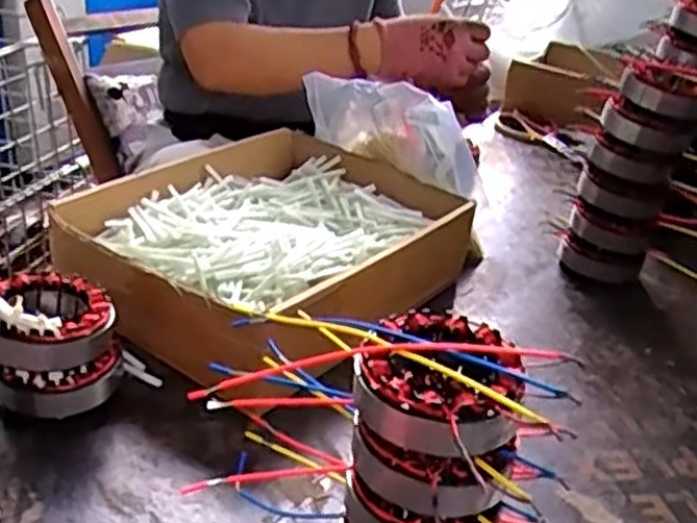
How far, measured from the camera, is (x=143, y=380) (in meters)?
0.590

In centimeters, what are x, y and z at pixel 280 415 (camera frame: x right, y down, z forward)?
(-5.0, 11.3, 57.2)

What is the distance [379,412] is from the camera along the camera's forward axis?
387 mm

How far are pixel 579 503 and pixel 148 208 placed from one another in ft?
1.394

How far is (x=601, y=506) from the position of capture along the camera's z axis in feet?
1.738

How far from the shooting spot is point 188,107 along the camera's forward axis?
1.097m

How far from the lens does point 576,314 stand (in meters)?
0.759

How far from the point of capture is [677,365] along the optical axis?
0.700 meters

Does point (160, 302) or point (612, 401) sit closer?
point (160, 302)

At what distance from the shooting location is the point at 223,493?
1.629 ft

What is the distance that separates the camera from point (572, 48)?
136.5 centimetres

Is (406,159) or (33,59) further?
(33,59)

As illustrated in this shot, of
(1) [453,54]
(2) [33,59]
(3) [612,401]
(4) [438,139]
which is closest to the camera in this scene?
(3) [612,401]

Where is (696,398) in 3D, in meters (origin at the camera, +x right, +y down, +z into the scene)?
(0.293, 0.115, 0.654)

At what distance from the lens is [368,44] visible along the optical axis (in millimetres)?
888

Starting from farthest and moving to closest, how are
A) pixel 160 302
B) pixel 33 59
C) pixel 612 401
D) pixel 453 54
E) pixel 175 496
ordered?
pixel 33 59 > pixel 453 54 > pixel 612 401 > pixel 160 302 > pixel 175 496

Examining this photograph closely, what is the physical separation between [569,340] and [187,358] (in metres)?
0.349

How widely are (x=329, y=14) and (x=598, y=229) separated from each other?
1.671 feet

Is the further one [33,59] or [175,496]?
[33,59]

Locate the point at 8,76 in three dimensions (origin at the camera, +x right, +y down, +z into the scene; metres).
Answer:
(-0.564, -0.307, 1.291)

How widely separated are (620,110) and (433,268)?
0.235m

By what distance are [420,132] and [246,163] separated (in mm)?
183

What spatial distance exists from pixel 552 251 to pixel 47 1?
2.839ft
